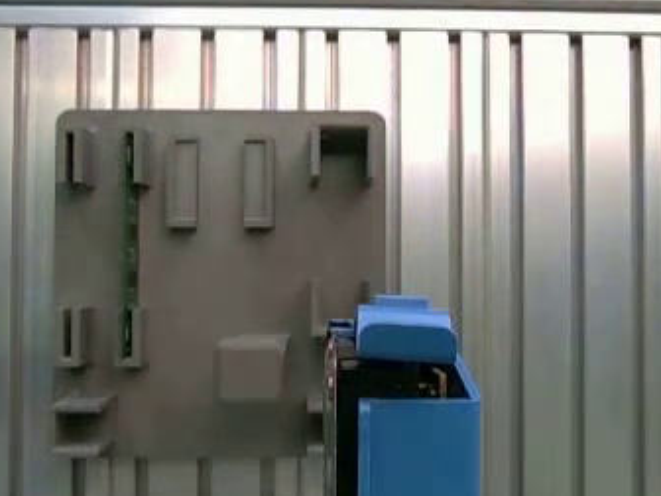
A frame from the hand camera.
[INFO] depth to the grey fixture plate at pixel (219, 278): 484mm
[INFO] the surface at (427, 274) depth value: 498mm
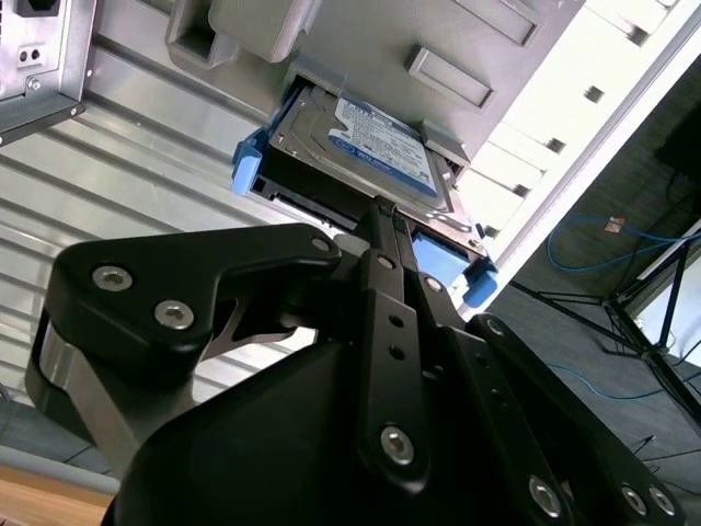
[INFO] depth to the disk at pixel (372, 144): 219mm
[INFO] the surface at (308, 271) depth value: 107mm
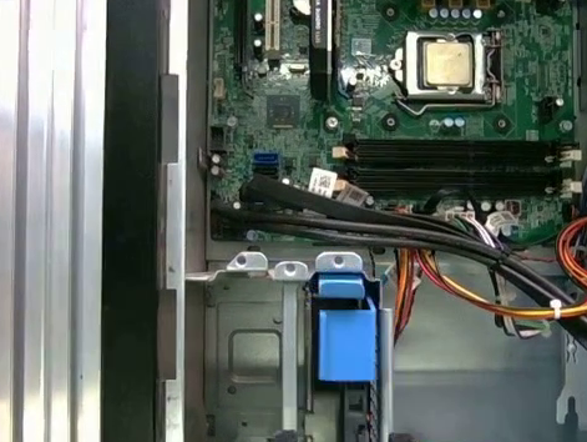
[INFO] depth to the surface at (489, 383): 327mm
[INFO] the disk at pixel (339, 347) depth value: 178mm
